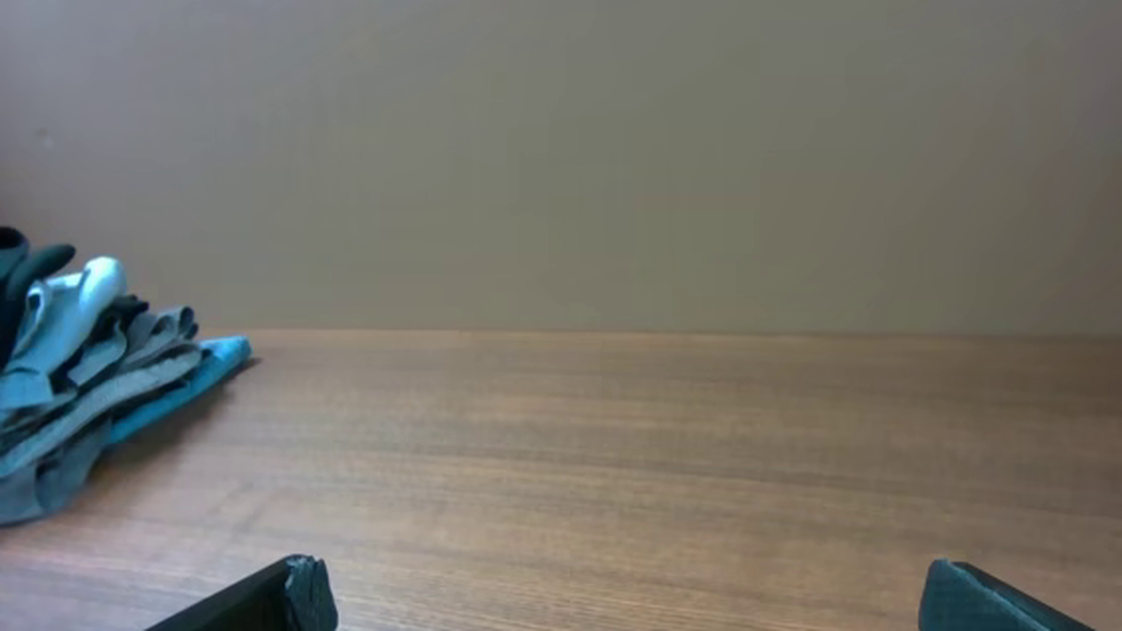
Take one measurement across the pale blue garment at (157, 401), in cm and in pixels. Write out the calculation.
Real span ~ 16.3 cm
Edge pixels: (108, 438), (245, 336)
Apparent span = sqrt((245 - 108)**2 + (438 - 336)**2) = 171 px
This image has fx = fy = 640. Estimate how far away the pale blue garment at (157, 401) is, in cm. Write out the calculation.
Depth = focal length * real span / apparent span = 640 * 16.3 / 171 = 61.0 cm
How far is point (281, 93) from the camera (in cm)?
62.4
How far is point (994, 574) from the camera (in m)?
0.327
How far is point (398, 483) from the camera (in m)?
0.450
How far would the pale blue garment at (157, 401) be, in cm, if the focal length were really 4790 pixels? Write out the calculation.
Depth = focal length * real span / apparent span = 4790 * 16.3 / 171 = 456.6 cm
